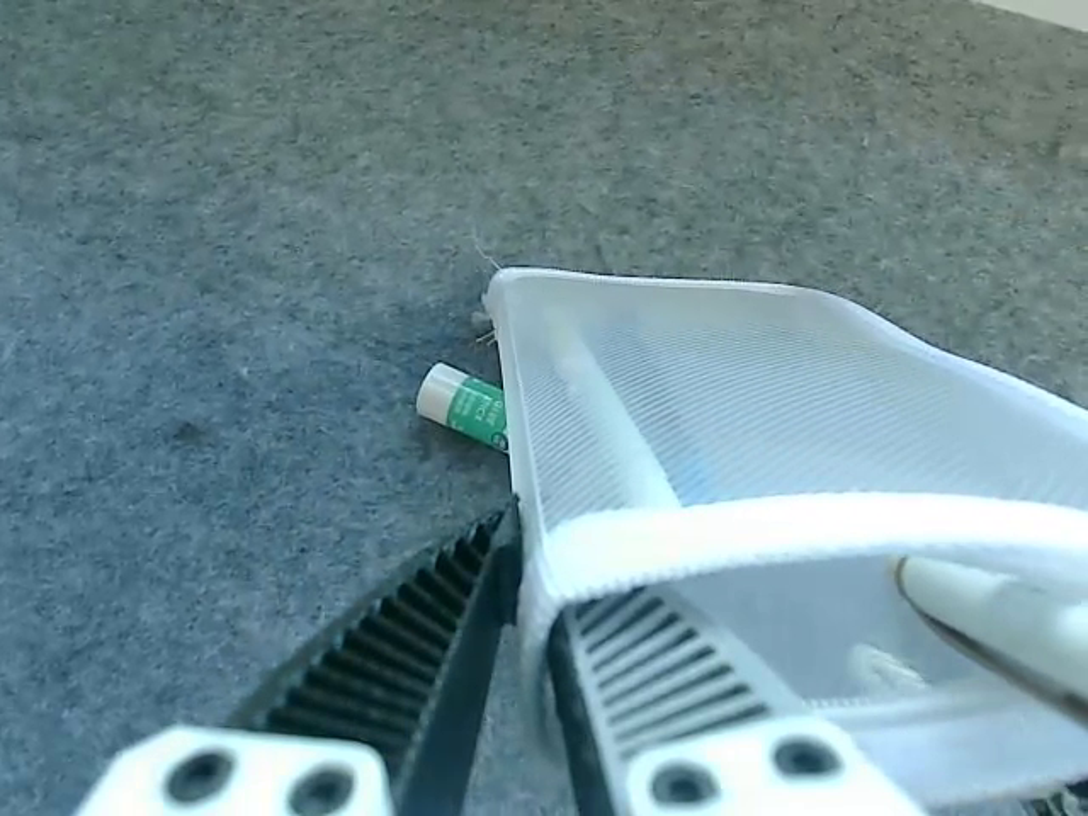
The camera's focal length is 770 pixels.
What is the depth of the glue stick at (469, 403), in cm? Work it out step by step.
True size ≈ 1.9 cm
Edge pixels: (458, 430), (479, 382)
Size in the image = √((479 − 458)² + (430 − 382)²) = 52 px
Depth = focal length × true size ÷ size in the image = 770 × 1.9 ÷ 52 = 28.1 cm
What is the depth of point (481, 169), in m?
0.344
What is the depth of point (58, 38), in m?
0.370
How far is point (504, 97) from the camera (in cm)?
36.6
